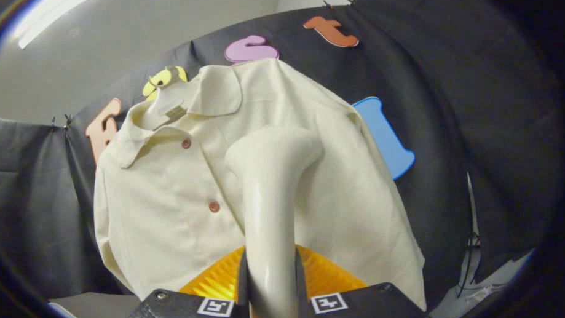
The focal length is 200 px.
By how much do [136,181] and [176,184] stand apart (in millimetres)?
70

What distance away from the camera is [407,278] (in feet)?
0.55

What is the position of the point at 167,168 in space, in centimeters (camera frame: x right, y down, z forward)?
(-14.8, 1.4, 23.0)

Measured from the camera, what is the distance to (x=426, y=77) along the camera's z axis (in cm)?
61.2

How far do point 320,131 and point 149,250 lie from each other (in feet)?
0.94

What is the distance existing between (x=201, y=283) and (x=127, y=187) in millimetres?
228

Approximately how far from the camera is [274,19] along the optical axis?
76.4 cm

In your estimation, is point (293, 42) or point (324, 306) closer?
point (324, 306)

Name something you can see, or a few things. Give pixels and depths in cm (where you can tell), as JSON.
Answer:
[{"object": "garment steamer", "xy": [268, 227], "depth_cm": 12.0}, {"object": "small square black-and-white marker", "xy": [214, 307], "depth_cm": 5.5}, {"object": "long lit strip lamp", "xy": [72, 0]}, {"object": "pale hanger", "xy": [168, 104]}, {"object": "black cloth booth wall", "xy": [21, 202]}]

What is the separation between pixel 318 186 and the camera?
0.22 metres

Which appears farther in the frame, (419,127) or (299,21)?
(299,21)

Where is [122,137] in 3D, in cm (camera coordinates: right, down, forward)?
(-24.7, -4.0, 23.9)

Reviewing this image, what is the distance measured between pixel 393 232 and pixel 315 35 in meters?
0.90

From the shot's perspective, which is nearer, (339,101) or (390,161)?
(339,101)

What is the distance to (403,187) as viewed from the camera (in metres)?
0.53

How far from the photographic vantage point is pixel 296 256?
0.12 metres

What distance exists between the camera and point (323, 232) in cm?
20.6

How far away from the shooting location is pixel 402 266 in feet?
0.58
